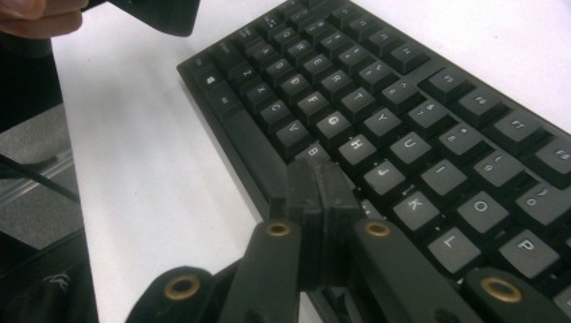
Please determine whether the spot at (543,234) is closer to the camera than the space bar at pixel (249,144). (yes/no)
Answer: Yes
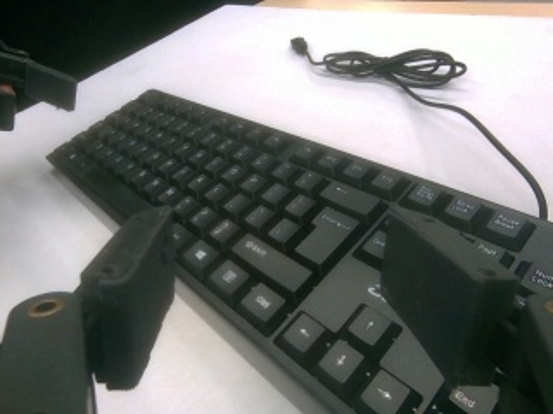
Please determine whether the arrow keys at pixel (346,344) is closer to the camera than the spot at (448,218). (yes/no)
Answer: Yes
